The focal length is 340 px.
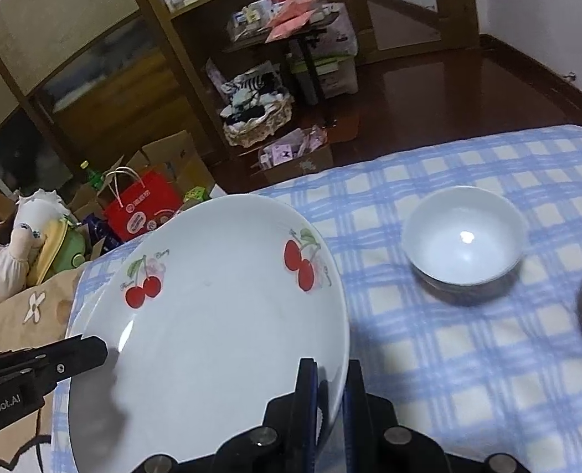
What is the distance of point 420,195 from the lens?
0.370 meters

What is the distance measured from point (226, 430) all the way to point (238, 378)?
0.027 metres

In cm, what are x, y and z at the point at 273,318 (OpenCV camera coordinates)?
(-0.9, 3.9, 16.0)

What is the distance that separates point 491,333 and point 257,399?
20.8 cm

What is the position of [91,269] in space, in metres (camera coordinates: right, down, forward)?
(-0.355, 0.046, 0.529)

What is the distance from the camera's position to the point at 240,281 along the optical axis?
0.185m

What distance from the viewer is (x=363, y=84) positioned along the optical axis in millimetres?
1624

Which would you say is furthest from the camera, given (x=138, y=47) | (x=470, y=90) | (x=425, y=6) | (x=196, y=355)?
(x=425, y=6)

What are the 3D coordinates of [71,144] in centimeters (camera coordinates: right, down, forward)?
(-103.6, -46.0, 132.7)

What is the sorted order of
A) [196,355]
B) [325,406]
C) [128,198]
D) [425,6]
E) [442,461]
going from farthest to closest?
[425,6] > [128,198] > [196,355] > [325,406] > [442,461]

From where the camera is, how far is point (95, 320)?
7.86 inches

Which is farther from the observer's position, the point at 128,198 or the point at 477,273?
the point at 128,198

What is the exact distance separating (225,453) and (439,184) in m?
0.375

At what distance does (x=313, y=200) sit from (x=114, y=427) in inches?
13.28

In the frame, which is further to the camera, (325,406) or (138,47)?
(138,47)

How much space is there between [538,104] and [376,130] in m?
0.794

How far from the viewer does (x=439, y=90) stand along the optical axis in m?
1.412

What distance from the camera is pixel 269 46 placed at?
4.532 feet

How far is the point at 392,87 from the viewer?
152.6 centimetres

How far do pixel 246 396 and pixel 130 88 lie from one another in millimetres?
1446

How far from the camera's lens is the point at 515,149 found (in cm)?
36.4

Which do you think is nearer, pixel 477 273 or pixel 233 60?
pixel 477 273

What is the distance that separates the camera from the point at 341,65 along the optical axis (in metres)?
1.392
